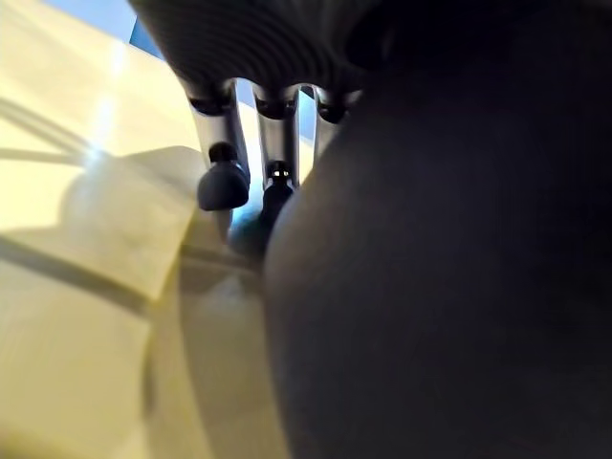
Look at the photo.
- Compute the depth of the spot at pixel <355, 313> in camera coordinates.
[A] 14.1 cm
[B] 6.9 cm
- B
- depth from camera for the spot at pixel <284, 45>
[A] 6.6 cm
[B] 26.2 cm
[C] 16.5 cm
[D] 10.4 cm
- A
- Which sits in front relative to the camera, the spot at pixel <286, 216> or the spot at pixel <367, 318>?
[A] the spot at pixel <367, 318>
[B] the spot at pixel <286, 216>
- A
